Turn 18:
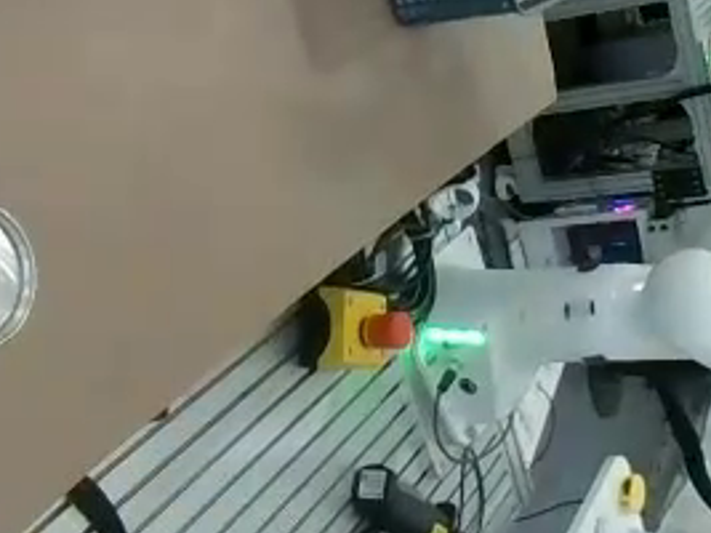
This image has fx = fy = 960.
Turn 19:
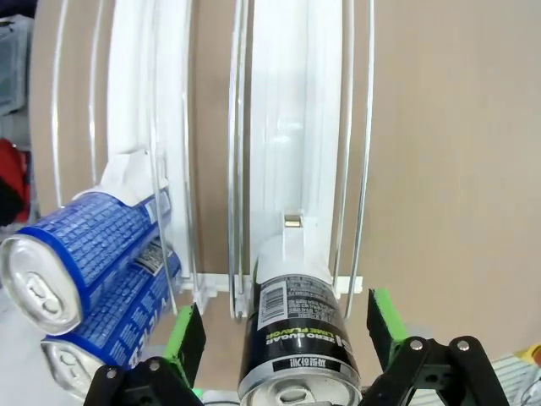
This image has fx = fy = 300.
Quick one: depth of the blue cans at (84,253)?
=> 4.6 in
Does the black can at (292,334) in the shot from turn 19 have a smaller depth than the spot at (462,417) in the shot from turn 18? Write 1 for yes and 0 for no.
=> 1
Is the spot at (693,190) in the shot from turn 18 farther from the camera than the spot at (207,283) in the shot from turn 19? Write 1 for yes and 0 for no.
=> 1
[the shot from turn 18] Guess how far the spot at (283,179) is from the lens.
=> 28.9 in
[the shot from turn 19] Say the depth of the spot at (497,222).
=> 9.6 in
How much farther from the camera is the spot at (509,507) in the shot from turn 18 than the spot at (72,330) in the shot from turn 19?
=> 47.0 in
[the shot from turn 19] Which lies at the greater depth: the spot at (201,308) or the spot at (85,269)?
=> The spot at (201,308)
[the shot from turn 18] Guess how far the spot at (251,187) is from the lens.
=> 27.8 in
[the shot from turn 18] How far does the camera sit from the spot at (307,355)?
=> 38.2 in
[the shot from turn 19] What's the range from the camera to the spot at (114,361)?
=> 4.9 in
